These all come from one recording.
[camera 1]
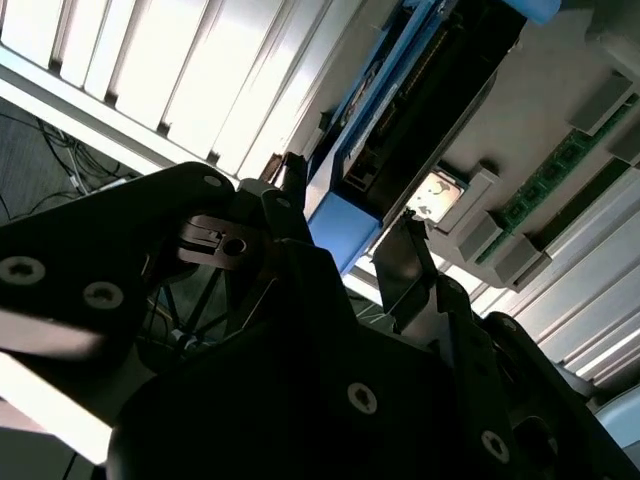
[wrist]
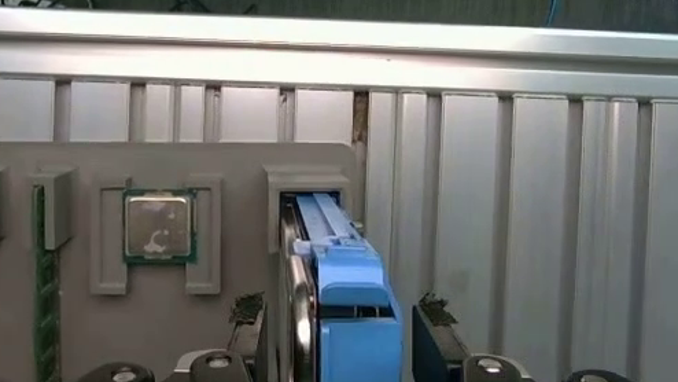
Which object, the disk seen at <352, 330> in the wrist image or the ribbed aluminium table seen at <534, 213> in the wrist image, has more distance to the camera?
the ribbed aluminium table
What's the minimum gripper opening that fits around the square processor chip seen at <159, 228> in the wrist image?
3.5 centimeters
